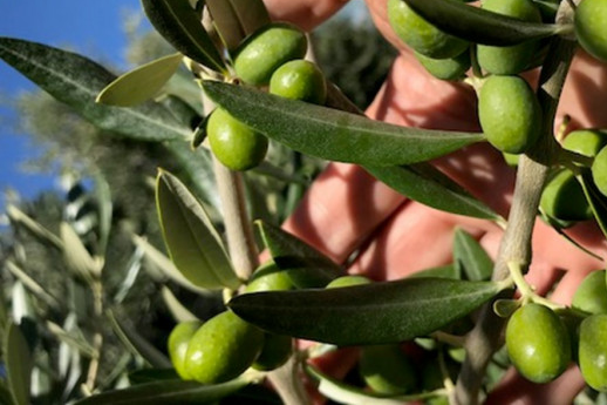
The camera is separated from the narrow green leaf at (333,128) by 30 cm.
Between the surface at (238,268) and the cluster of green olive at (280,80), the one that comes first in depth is the cluster of green olive at (280,80).
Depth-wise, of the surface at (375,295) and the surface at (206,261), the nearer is the surface at (375,295).
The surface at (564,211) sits 34 cm from the camera.
